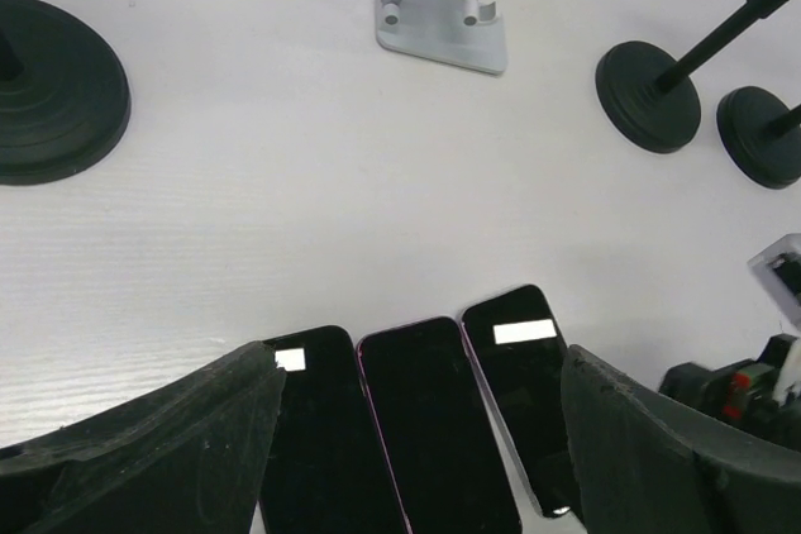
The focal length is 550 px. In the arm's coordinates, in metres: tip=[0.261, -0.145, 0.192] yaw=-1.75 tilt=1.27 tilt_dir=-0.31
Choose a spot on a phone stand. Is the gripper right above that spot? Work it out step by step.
Phone stand: pixel (437, 25)
Spot straight below the gripper: (309, 423)
Offset right in the image ≈ 0.073 m
Offset up in the image ≈ 0.309 m
Image right, in the arm's axes = (cos(yaw), sin(yaw)) = (cos(-1.75), sin(-1.75)) = (-0.178, -0.984)
Image up, in the arm's axes = (-sin(yaw), cos(yaw)) = (0.984, -0.178)
Move = offset right × image right + offset up × image up = 0.073 × (-0.178, -0.984) + 0.309 × (0.984, -0.178) = (0.291, -0.127) m
Goal = tip + move = (0.261, -0.145) + (0.291, -0.127) = (0.552, -0.272) m
Distance to move = √(0.291² + (-0.127)²) = 0.318 m
Lined up (within 0.02 m)? 0.318 ≥ 0.02, so no
